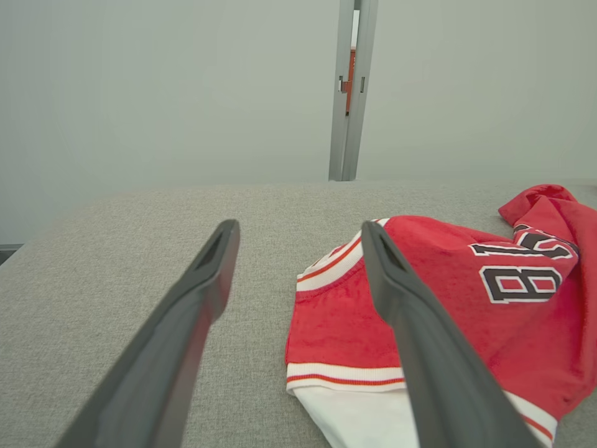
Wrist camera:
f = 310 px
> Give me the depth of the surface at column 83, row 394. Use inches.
The camera is 7.8 in from the surface at column 83, row 394.
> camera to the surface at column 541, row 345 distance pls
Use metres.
Somewhere near 0.207 m.
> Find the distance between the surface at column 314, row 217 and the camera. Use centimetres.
I'd estimate 38.6 cm.
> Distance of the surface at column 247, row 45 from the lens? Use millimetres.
It's 643 mm away.
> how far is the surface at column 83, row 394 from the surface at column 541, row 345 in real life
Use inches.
It's about 12.4 in.
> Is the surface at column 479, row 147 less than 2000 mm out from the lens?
Yes.
